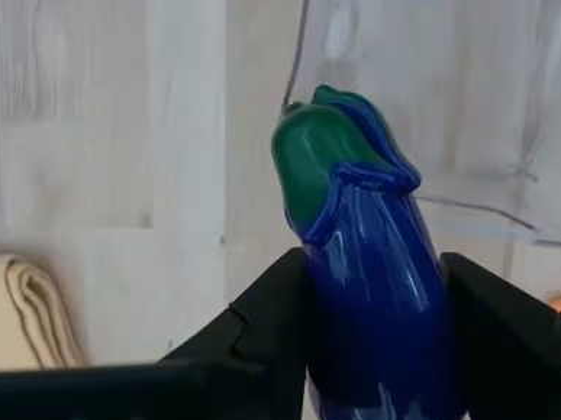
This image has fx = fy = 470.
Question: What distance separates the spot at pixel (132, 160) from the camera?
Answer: Around 30.9 centimeters

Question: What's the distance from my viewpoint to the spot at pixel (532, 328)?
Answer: Around 6.5 centimeters

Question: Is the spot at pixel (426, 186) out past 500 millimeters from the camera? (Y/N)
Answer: N

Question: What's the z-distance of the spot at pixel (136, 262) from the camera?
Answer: Around 32.5 centimeters

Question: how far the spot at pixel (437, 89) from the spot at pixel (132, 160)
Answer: Around 19.6 centimeters

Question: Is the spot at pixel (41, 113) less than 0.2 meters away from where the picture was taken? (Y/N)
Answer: N

